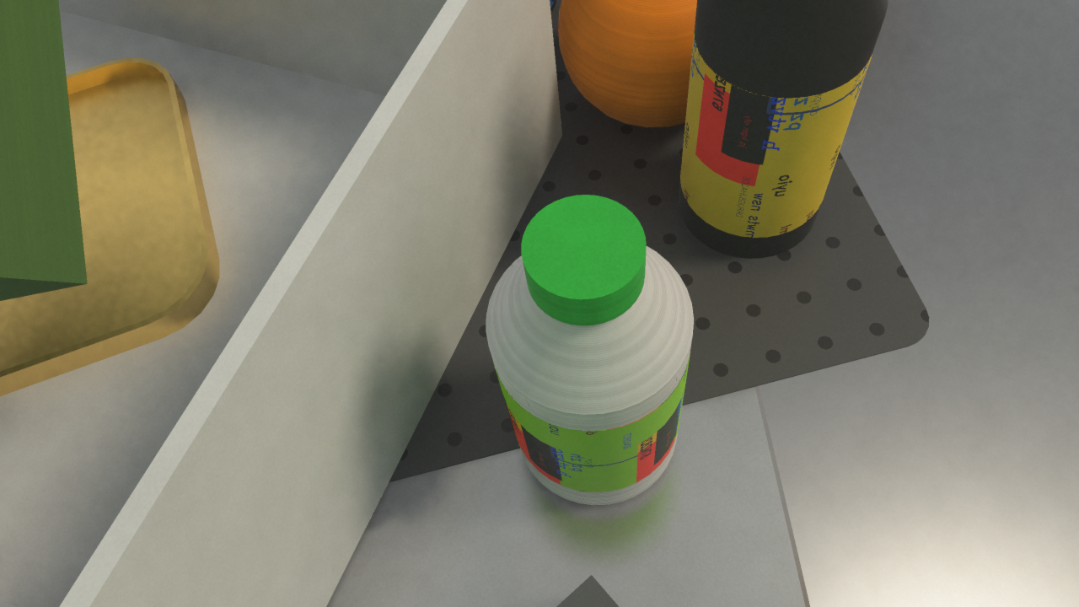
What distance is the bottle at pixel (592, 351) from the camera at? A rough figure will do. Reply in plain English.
Roughly 21 cm.
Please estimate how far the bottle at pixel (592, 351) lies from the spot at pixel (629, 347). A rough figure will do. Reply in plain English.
About 1 cm.
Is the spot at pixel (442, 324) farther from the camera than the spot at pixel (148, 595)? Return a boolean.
true
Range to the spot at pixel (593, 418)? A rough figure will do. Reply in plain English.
22 cm.
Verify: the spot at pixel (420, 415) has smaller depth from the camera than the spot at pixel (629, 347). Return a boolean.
false
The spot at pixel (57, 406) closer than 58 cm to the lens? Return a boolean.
true
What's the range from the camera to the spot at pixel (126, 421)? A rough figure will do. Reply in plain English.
32 cm.
